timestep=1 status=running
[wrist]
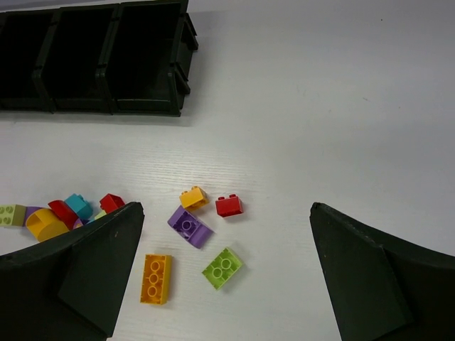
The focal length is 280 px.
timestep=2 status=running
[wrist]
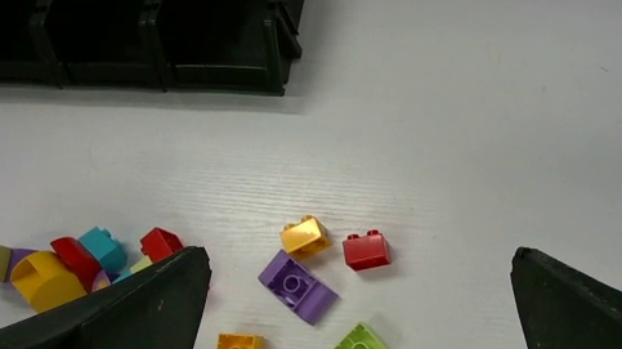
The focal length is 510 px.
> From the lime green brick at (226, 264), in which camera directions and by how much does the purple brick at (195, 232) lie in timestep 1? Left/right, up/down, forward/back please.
43 mm left, 38 mm up and 19 mm forward
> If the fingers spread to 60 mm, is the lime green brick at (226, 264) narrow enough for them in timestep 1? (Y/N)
Y
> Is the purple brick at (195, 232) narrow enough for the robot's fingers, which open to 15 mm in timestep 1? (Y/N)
N
